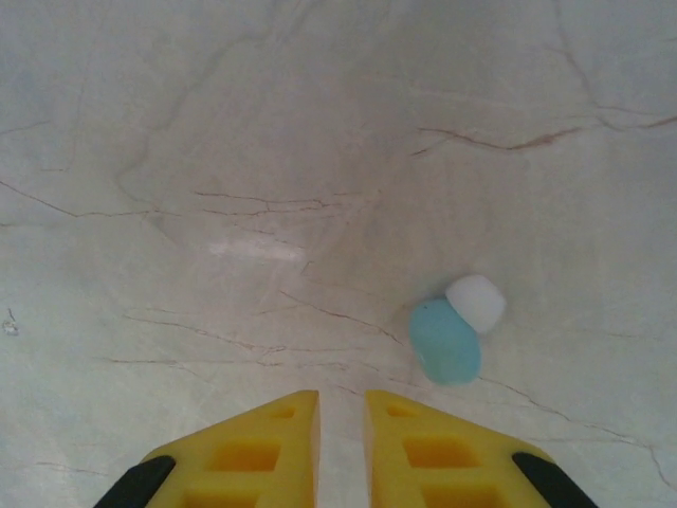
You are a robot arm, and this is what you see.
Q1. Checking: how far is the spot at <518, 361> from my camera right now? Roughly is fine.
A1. about 10 centimetres

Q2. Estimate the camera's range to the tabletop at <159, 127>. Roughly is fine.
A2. about 9 centimetres

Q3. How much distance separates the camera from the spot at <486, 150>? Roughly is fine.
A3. about 8 centimetres

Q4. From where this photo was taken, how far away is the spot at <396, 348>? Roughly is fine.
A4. about 11 centimetres

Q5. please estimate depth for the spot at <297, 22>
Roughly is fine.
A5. about 8 centimetres

